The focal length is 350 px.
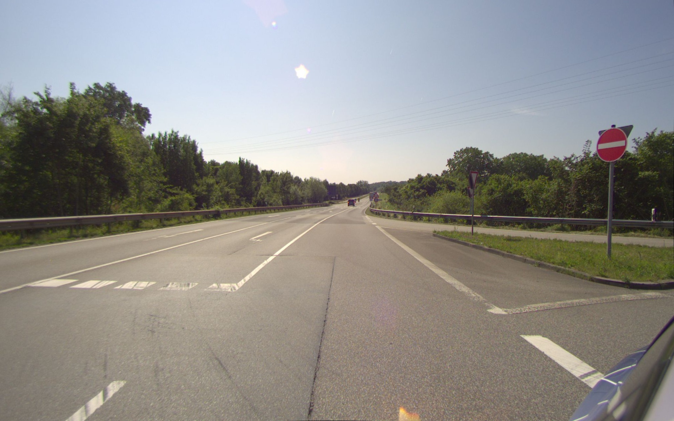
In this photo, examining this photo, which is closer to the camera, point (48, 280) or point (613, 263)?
point (48, 280)

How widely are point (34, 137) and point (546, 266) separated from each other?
20404 mm

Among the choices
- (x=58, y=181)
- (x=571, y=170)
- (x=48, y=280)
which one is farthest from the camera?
(x=571, y=170)

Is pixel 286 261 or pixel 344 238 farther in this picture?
pixel 344 238

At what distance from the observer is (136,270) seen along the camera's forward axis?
23.0 ft

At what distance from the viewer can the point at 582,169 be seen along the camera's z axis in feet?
76.8

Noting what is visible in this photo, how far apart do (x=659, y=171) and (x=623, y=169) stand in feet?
8.01

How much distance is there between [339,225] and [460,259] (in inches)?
497

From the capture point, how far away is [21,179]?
18.7 metres

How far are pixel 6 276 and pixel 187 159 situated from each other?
4558 centimetres

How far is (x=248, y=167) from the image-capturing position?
7377 cm

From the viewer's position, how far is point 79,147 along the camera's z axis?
1711 centimetres

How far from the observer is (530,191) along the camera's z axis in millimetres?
26454

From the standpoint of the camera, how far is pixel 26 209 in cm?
1791

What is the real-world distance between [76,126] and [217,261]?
545 inches

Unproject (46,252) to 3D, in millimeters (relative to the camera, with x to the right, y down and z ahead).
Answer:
(-7594, 1178, 9237)

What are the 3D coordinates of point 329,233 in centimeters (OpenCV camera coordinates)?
(-14, 121, 1616)

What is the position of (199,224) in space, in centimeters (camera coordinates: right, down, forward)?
(-781, 101, 2049)

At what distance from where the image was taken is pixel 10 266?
7282 millimetres

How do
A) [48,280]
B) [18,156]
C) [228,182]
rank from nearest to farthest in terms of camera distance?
1. [48,280]
2. [18,156]
3. [228,182]

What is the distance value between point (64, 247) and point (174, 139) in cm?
4228

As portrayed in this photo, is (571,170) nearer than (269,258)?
No

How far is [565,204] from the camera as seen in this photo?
994 inches
